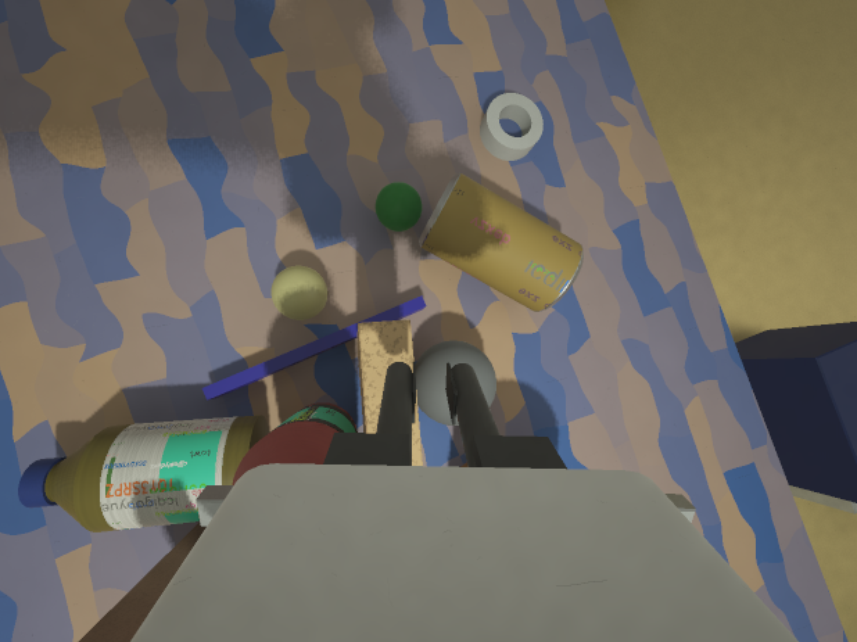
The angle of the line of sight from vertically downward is 14 degrees.
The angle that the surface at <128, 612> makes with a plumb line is 0 degrees.
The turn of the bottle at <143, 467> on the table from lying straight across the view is 3 degrees.
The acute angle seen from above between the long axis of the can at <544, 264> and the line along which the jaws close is 26 degrees.
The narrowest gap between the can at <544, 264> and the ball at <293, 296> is 83 mm.
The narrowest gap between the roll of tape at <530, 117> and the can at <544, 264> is 62 mm.
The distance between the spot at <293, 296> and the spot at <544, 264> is 190 mm.
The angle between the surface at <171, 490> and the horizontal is 7 degrees.
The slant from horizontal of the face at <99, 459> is 31 degrees.
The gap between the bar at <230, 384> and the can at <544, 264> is 35 mm.
